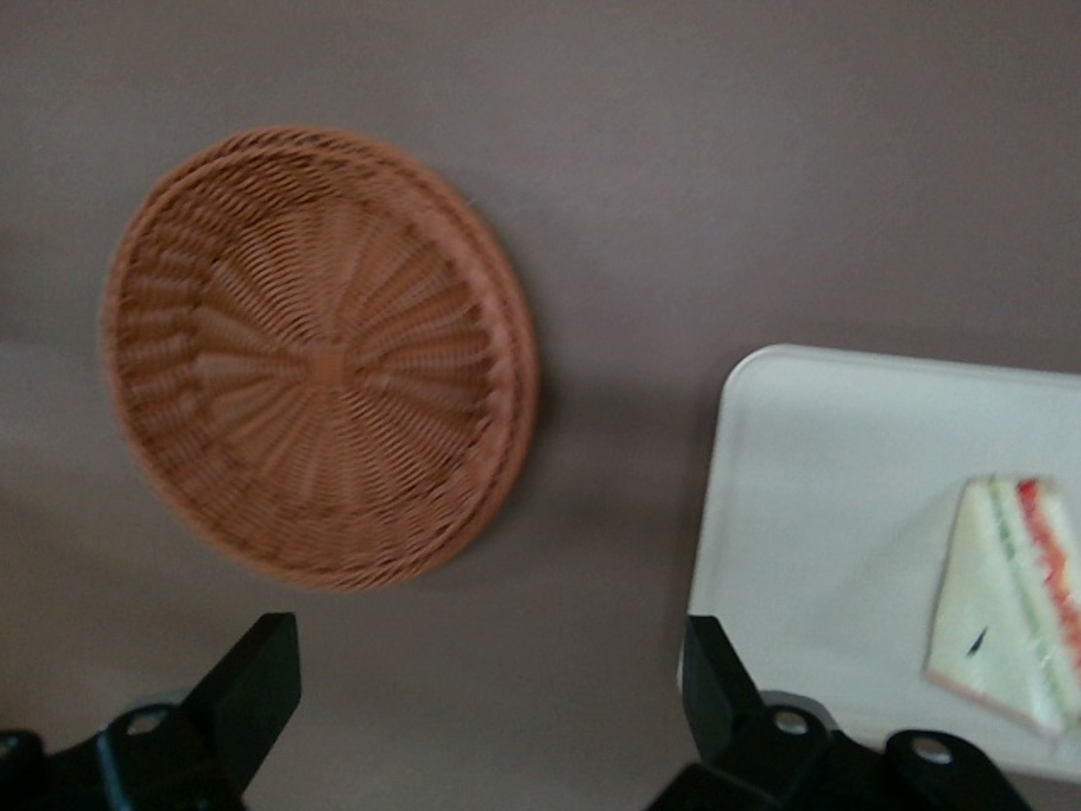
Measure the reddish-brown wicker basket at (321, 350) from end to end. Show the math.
True size ≈ 28.8 cm
Opposite edges: (216, 145), (427, 568)
Size in the image = √((427 - 216)² + (568 - 145)²) = 473 px
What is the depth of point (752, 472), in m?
0.430
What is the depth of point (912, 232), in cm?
38.8
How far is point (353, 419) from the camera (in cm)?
45.5
